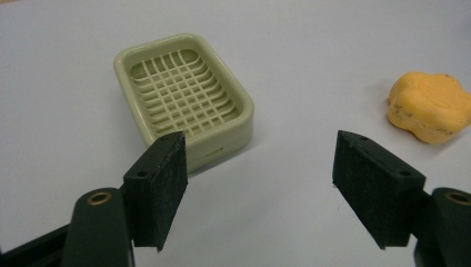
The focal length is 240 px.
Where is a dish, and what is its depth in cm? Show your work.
Location: (186, 100)
Edges: (135, 121), (235, 77)
Size in pixels = √((235 − 135)² + (121 − 77)²) = 109 px
Real size ≈ 8.4 cm
Distance from the camera = focal length × real size / size in pixels = 240 × 8.4 / 109 = 18.5 cm
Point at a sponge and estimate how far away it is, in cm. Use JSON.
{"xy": [430, 107], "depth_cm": 18.8}
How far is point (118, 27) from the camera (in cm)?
28.7
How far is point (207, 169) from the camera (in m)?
0.185
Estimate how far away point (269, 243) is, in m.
0.156
